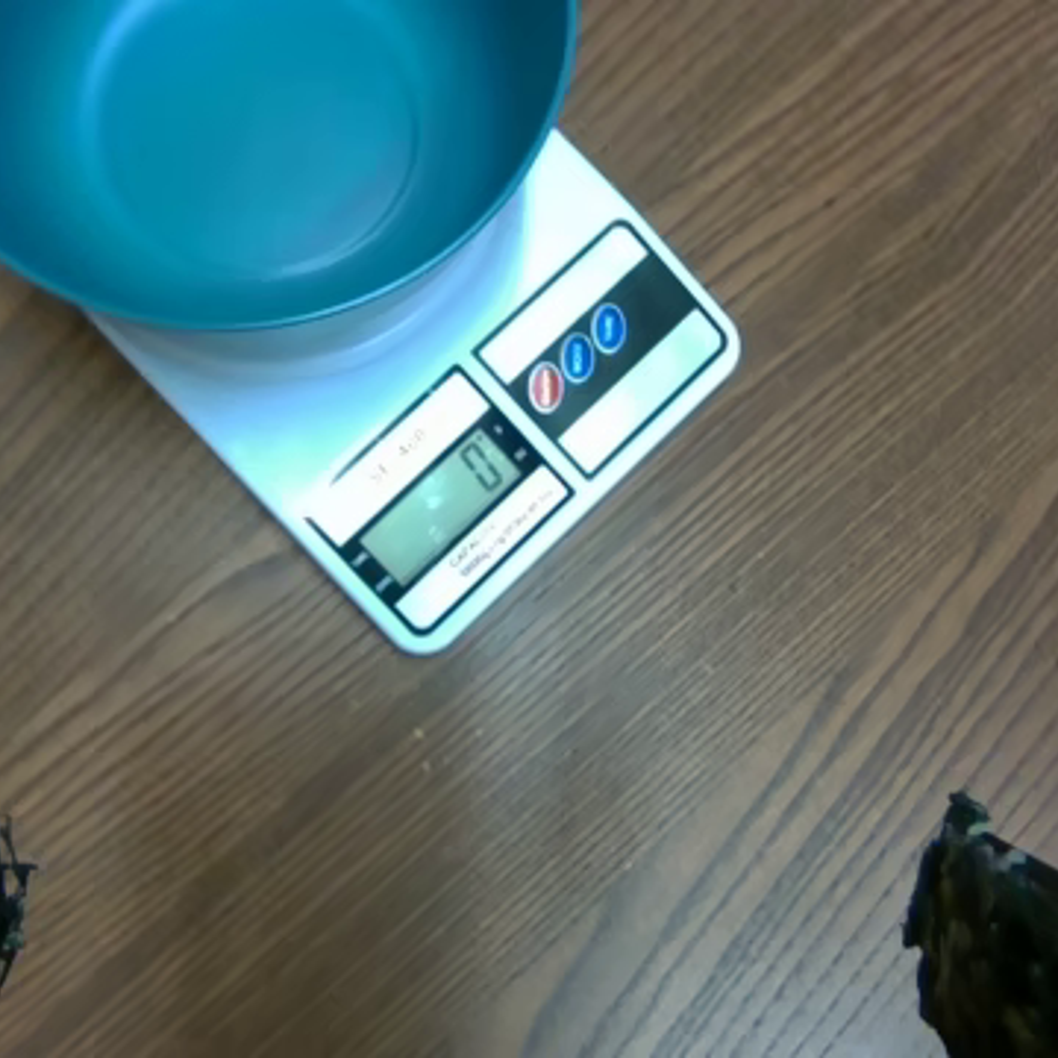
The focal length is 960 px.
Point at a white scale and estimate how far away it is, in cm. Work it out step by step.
Pixel: (433, 421)
Edge pixels: (258, 494), (602, 174)
Size in pixels = √((602 - 258)² + (494 - 174)²) = 470 px
Real size ≈ 15.2 cm
Distance = focal length · real size / size in pixels = 960 · 15.2 / 470 = 31.0 cm
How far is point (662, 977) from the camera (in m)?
0.305
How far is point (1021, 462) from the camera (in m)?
0.333
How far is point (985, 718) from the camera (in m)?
0.322
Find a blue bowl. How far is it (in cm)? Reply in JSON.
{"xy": [218, 163], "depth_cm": 28.4}
